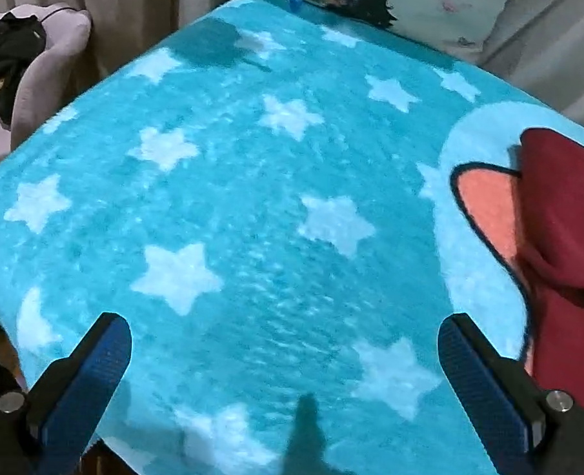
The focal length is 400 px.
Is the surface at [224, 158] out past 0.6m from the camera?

no

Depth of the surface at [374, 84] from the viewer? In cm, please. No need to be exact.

I'd say 38cm.

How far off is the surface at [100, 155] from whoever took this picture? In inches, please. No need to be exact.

I'd say 11in.

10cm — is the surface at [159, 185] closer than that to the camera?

no

